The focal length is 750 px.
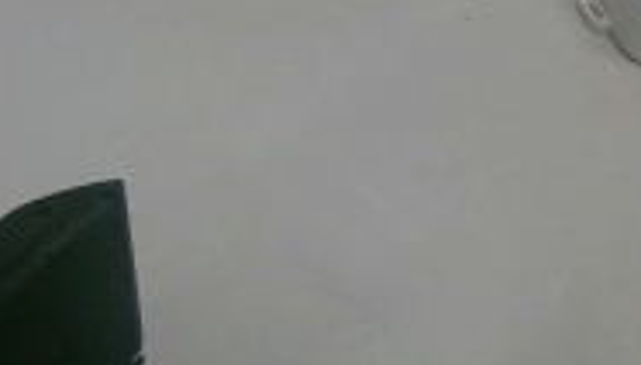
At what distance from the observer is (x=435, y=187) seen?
0.751ft

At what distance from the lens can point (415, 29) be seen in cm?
29.1

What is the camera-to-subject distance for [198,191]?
0.213 m

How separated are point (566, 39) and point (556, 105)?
0.165 feet

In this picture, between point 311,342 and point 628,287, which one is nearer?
point 311,342

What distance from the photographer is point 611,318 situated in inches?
7.93

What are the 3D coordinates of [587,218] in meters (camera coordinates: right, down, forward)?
(0.085, 0.012, 0.229)

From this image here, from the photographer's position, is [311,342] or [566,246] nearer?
[311,342]

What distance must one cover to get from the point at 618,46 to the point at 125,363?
27.6 centimetres

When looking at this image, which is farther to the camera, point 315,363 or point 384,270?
point 384,270

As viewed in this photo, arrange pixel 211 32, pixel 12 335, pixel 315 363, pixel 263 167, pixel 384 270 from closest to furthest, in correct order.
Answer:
pixel 12 335
pixel 315 363
pixel 384 270
pixel 263 167
pixel 211 32

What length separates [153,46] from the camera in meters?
0.257

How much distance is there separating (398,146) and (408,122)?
1.4cm

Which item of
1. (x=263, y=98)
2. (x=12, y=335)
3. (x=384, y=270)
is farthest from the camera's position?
(x=263, y=98)

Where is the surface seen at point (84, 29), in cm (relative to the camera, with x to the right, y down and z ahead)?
(-7.6, -5.1, 25.7)

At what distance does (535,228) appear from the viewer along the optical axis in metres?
0.222

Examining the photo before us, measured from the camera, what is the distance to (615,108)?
27.5 cm

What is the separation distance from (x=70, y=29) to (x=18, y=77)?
0.029 m

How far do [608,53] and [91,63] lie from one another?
20.3 cm

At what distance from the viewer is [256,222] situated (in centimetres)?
20.8

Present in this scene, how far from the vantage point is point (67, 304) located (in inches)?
3.14

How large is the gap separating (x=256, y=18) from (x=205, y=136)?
0.068 meters

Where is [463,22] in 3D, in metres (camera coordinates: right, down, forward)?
(0.059, -0.066, 0.302)
